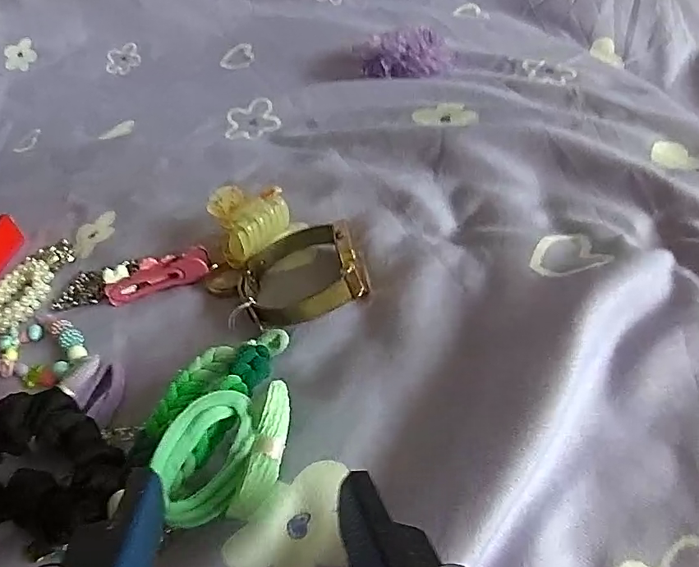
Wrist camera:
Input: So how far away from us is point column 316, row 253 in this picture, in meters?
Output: Close to 0.247 meters.
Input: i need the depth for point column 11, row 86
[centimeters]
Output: It's roughly 48.2 centimeters from the lens.
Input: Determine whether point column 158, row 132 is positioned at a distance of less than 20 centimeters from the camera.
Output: No
